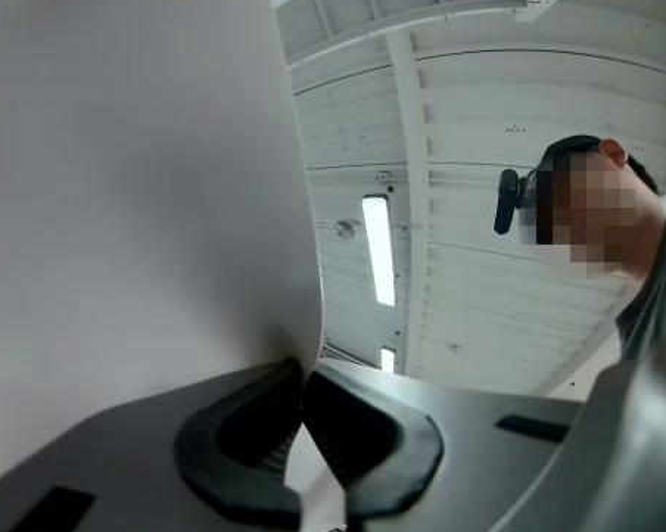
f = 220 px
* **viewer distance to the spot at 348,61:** 1.154 m.
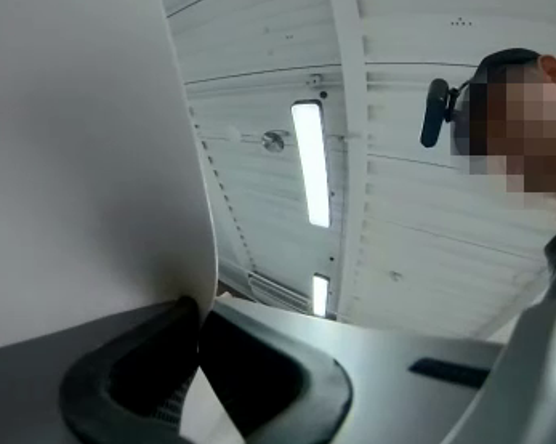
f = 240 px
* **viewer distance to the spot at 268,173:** 2.375 m.
